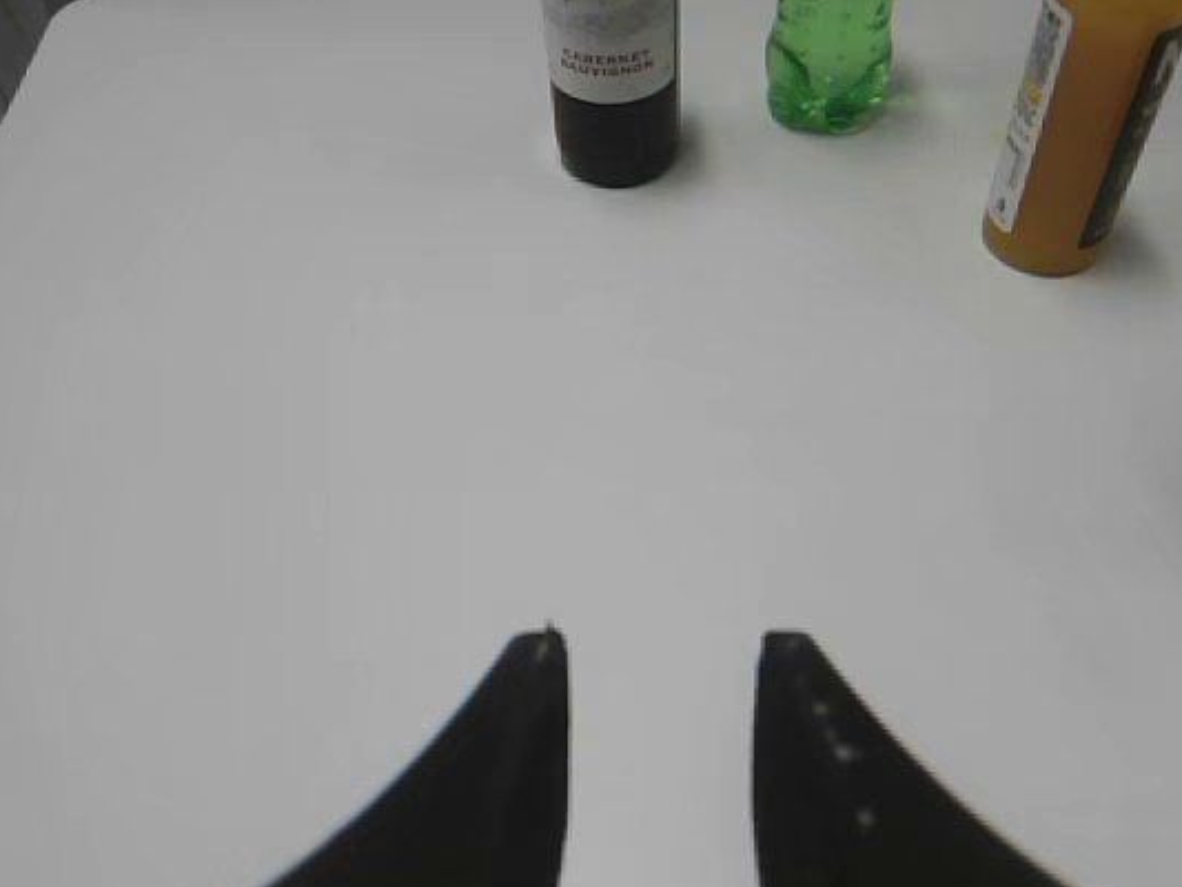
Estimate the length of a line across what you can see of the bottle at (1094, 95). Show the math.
True size ≈ 5.1 cm
Opposite edges: (1025, 73), (1153, 115)
Size in pixels = sqrt((1153 - 1025)^2 + (115 - 73)^2) = 135 px
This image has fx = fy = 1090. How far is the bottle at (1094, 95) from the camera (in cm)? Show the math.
Depth = focal length * true size / size in pixels = 1090 * 5.1 / 135 = 41.2 cm
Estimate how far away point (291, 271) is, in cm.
51.9
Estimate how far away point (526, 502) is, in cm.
42.3
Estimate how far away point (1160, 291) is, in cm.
47.3
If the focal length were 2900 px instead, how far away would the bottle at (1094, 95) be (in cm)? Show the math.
Depth = focal length * true size / size in pixels = 2900 * 5.1 / 135 = 109.6 cm
